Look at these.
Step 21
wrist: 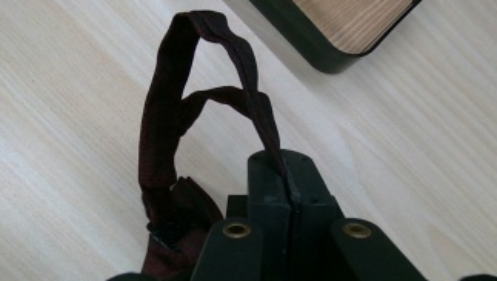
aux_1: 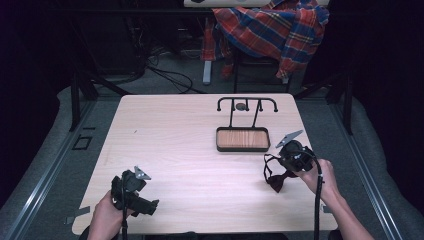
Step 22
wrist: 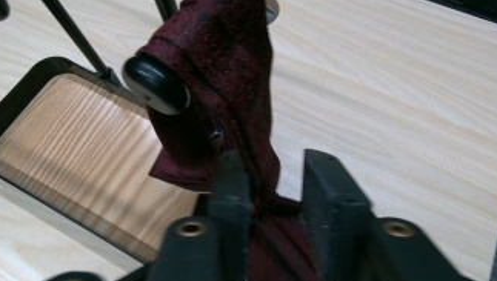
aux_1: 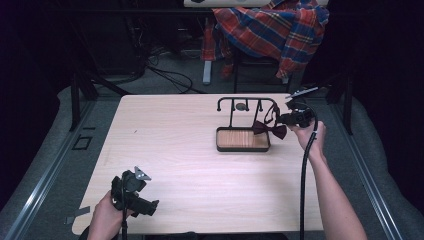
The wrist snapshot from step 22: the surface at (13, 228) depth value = 237 mm
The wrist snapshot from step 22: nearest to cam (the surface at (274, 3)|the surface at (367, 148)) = The surface at (367, 148)
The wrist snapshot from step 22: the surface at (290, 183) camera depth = 251 mm
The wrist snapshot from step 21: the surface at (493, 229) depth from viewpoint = 222 mm
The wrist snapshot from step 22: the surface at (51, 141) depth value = 257 mm
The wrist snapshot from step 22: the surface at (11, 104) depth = 256 mm
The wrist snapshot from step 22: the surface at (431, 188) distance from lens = 250 mm
